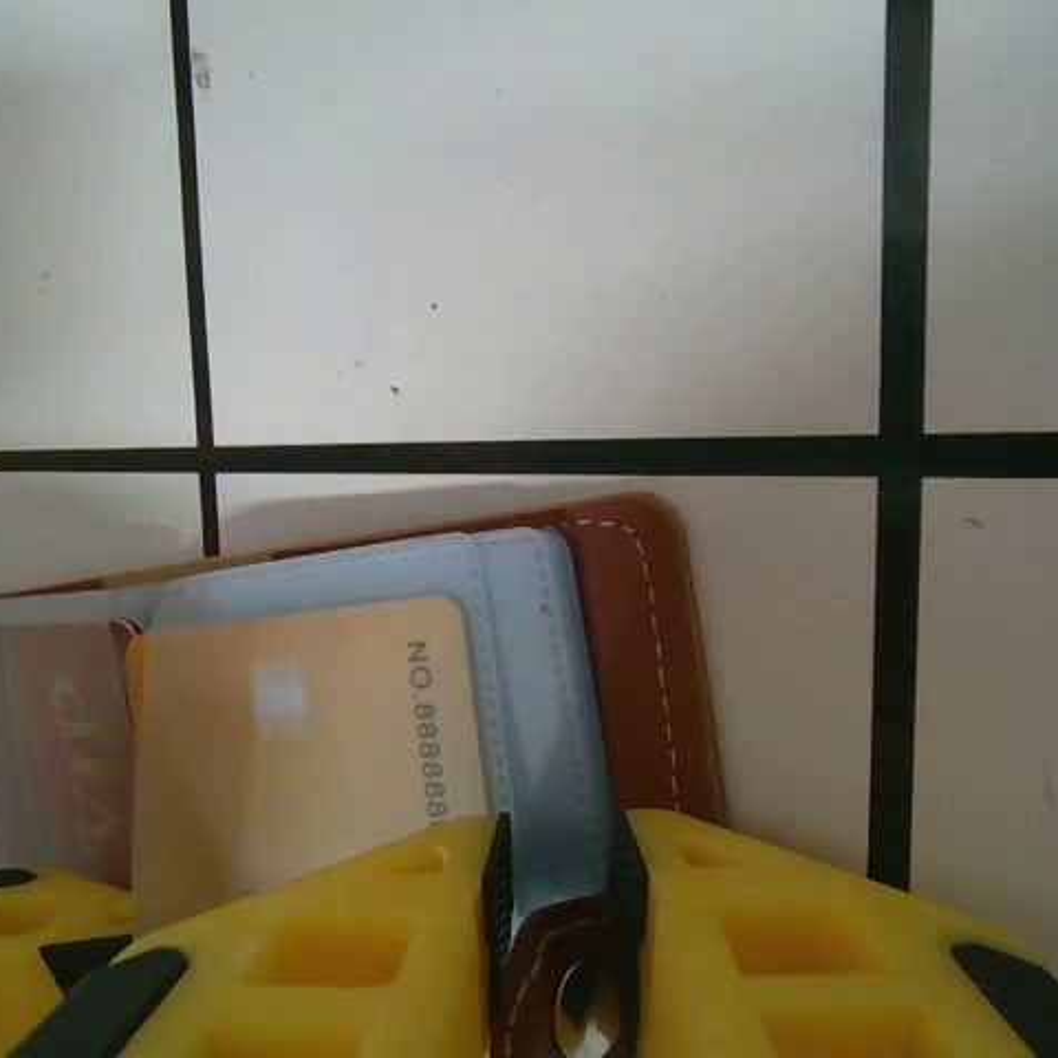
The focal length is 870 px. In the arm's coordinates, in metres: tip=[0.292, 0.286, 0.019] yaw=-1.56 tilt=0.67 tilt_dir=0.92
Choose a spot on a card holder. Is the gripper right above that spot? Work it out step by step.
Card holder: pixel (664, 662)
Going straight down, the gripper lands at: (568, 859)
Offset right in the image ≈ 0.008 m
Offset up in the image ≈ 0.022 m
Image right, in the arm's axes = (cos(yaw), sin(yaw)) = (cos(-1.56), sin(-1.56)) = (0.011, -1.000)
Image up, in the arm's axes = (-sin(yaw), cos(yaw)) = (1.000, 0.011)
Move = offset right × image right + offset up × image up = 0.008 × (0.011, -1.000) + 0.022 × (1.000, 0.011) = (0.022, -0.008) m
New position = tip + move = (0.292, 0.286) + (0.022, -0.008) = (0.314, 0.278) m
Length of the move = √(0.022² + (-0.008)²) = 0.023 m
Lined up (within 0.02 m)? 0.023 ≥ 0.02, so no
